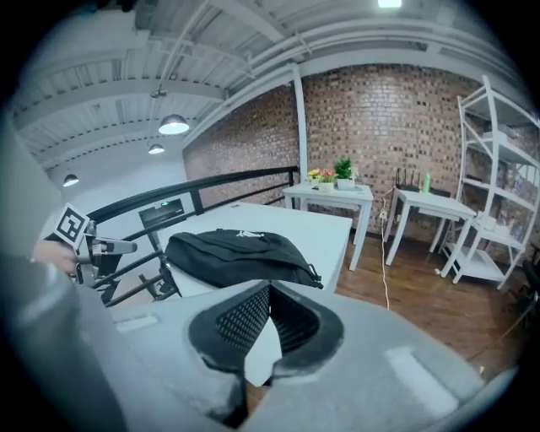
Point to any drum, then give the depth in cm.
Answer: I can't find the drum in this picture.
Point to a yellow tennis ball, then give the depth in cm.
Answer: I don't see the yellow tennis ball anywhere in the frame.
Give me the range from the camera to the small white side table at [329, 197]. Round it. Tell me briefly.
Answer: Roughly 104 cm.
